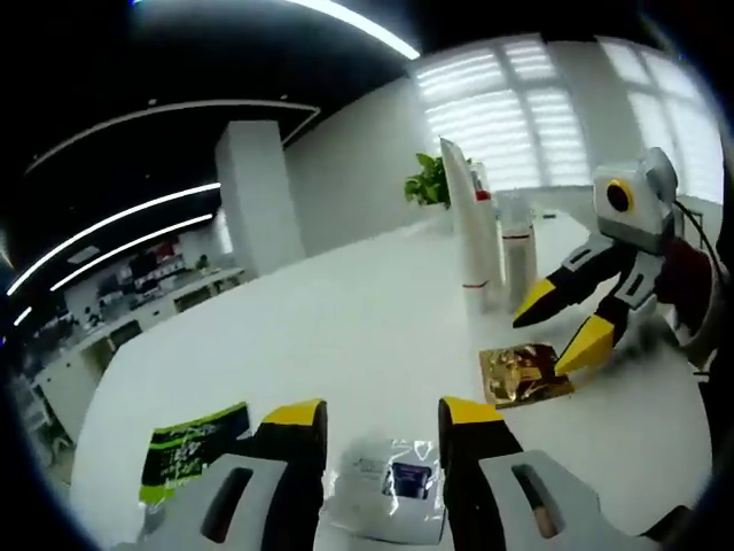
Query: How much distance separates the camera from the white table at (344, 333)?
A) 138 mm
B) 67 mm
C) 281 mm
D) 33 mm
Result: C) 281 mm
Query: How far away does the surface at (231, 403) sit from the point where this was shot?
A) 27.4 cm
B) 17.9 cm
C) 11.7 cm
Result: B) 17.9 cm
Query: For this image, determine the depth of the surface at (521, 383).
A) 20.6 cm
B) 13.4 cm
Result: B) 13.4 cm
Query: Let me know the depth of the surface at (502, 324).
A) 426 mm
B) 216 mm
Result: B) 216 mm
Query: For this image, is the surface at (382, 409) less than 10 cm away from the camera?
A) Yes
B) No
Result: B) No
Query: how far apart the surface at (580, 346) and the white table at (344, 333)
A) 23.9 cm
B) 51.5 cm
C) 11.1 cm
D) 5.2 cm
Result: A) 23.9 cm
